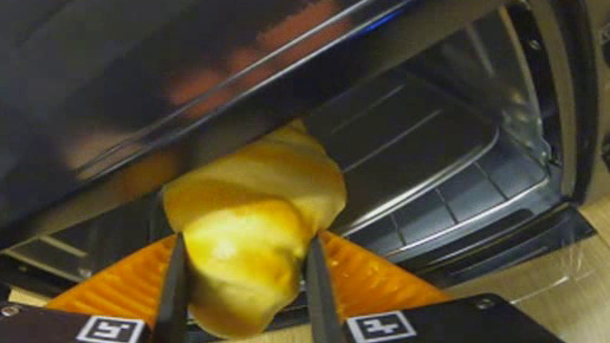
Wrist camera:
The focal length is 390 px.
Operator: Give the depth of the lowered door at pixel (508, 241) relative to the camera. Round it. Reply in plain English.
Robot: The z-distance from the camera to the lowered door at pixel (508, 241) is 20 cm.
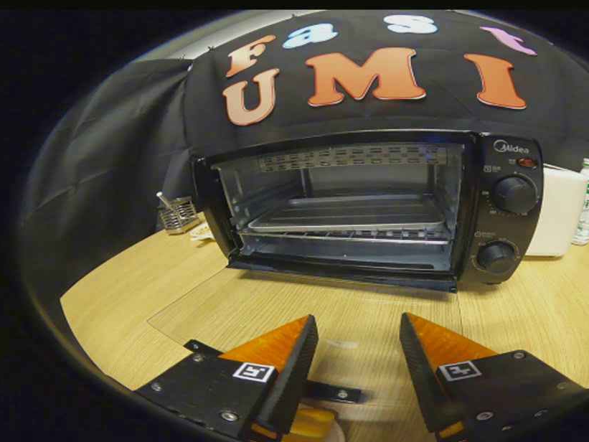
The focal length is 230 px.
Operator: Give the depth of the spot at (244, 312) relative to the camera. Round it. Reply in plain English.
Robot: The z-distance from the camera to the spot at (244, 312) is 26 cm.
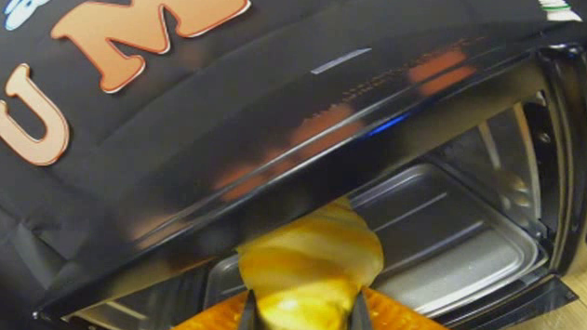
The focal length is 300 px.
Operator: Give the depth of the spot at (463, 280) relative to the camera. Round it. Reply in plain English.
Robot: The z-distance from the camera to the spot at (463, 280) is 15 cm.
